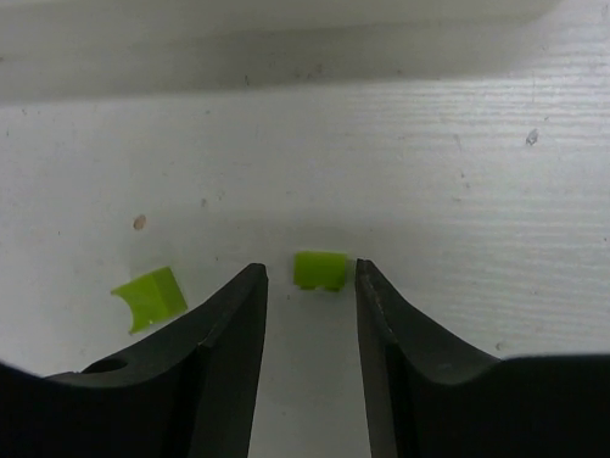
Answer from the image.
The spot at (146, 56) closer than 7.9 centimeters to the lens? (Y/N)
N.
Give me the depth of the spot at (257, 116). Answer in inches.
Approx. 6.1 inches.
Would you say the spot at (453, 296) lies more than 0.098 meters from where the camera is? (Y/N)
Y.
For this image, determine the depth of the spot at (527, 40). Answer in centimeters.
Approx. 13.7 centimeters.
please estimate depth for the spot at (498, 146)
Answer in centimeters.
Approx. 14.1 centimeters.
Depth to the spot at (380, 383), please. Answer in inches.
Approx. 3.6 inches.
